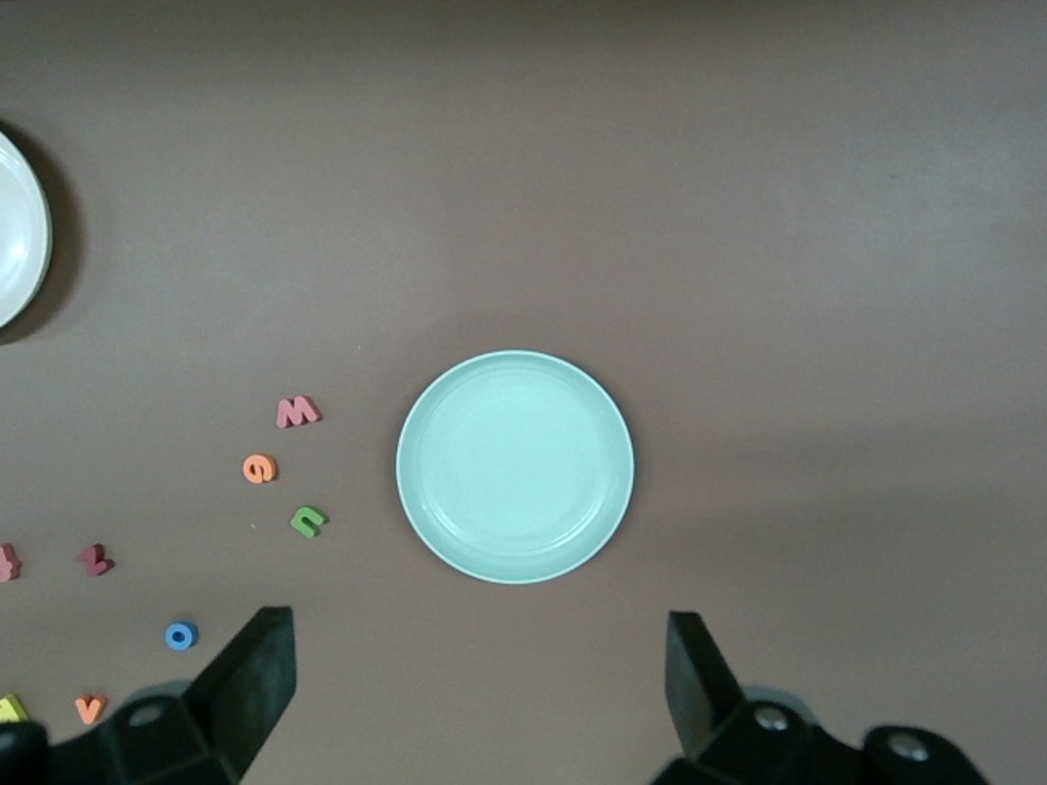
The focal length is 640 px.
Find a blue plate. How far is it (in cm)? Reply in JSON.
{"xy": [514, 457], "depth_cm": 54.9}
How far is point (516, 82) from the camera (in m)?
0.521
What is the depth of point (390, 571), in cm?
56.8
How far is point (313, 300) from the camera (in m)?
0.543
